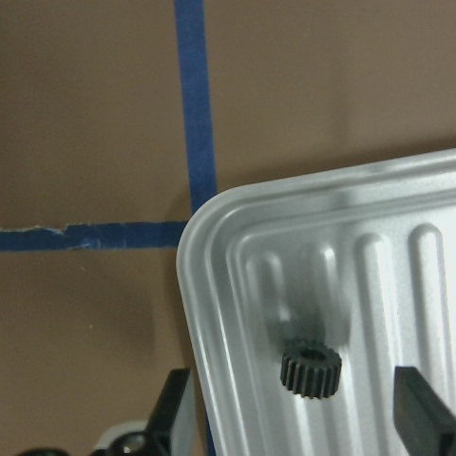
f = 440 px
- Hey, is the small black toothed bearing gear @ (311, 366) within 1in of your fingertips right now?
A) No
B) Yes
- B)
